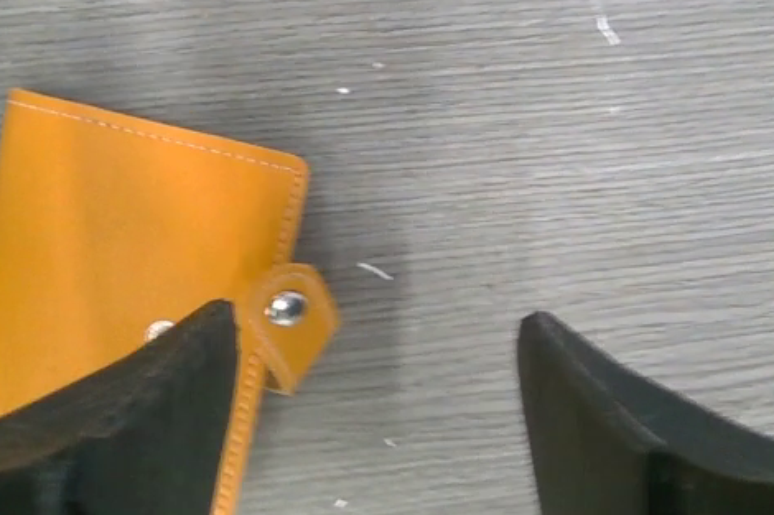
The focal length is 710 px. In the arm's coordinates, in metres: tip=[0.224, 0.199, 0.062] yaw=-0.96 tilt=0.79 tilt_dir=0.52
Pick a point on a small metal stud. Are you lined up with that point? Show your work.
Small metal stud: at (287, 306)
Spot straight below the gripper: (361, 288)
Gap right in the picture ≈ -0.019 m
Gap up in the picture ≈ -0.001 m
Picture right, in the arm's axes = (cos(yaw), sin(yaw)) = (cos(-0.96), sin(-0.96)) = (0.574, -0.819)
Picture up, in the arm's axes = (-sin(yaw), cos(yaw)) = (0.819, 0.574)
Move = gap right * picture right + gap up * picture up = -0.019 * (0.574, -0.819) + (-0.001) * (0.819, 0.574) = (-0.012, 0.015) m
New position = tip + move = (0.224, 0.199) + (-0.012, 0.015) = (0.212, 0.214) m
Distance to move = sqrt((-0.012)^2 + 0.015^2) = 0.019 m
Lined up (within 0.02 m)? 0.019 < 0.02, so yes
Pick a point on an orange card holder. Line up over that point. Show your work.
Orange card holder: at (142, 211)
Spot straight below the gripper: (361, 288)
Gap right in the picture ≈ -0.055 m
Gap up in the picture ≈ 0.023 m
Picture right, in the arm's axes = (cos(yaw), sin(yaw)) = (cos(-0.96), sin(-0.96)) = (0.574, -0.819)
Picture up, in the arm's axes = (-sin(yaw), cos(yaw)) = (0.819, 0.574)
Move = gap right * picture right + gap up * picture up = -0.055 * (0.574, -0.819) + 0.023 * (0.819, 0.574) = (-0.013, 0.058) m
New position = tip + move = (0.224, 0.199) + (-0.013, 0.058) = (0.211, 0.257) m
Distance to move = sqrt((-0.013)^2 + 0.058^2) = 0.059 m
Lined up before moving (within 0.02 m)? 0.059 >= 0.02, so no
